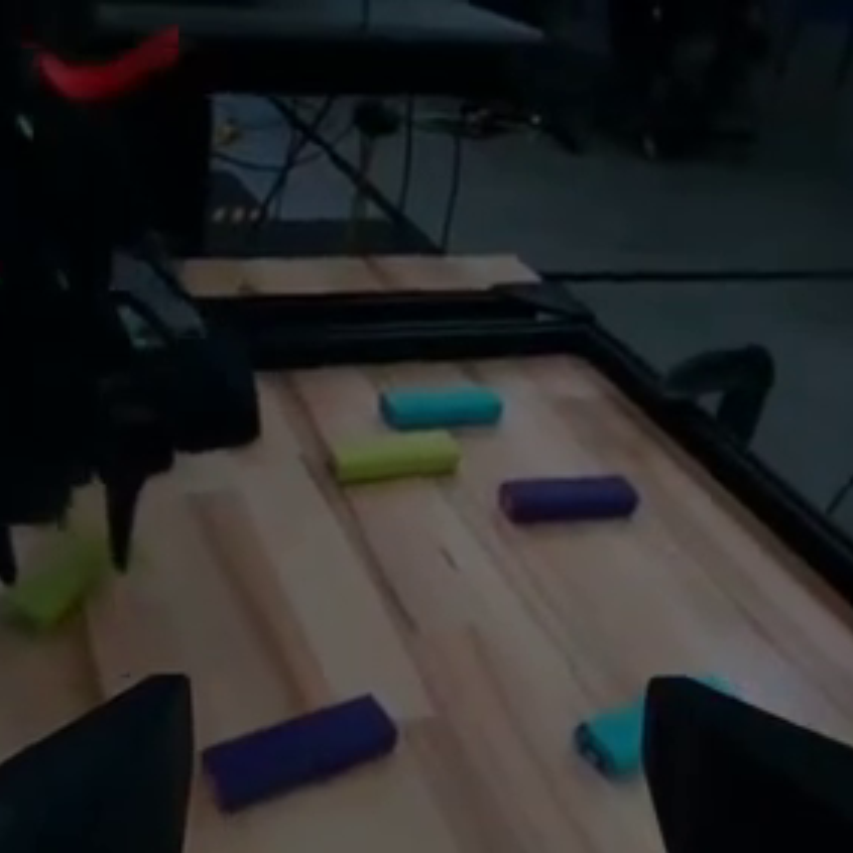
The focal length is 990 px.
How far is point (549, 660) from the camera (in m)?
0.46
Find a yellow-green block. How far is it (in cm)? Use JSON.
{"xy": [58, 579], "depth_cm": 44.2}
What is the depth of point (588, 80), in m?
4.34
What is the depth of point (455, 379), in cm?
66.7
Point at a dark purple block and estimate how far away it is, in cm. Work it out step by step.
Position in the image: (313, 745)
Edge pixels: (213, 782), (389, 718)
Span in pixels = √((389 - 213)² + (782 - 718)²) = 187 px
Real span ≈ 7.5 cm
Depth = focal length · real span / span in pixels = 990 · 7.5 / 187 = 39.7 cm
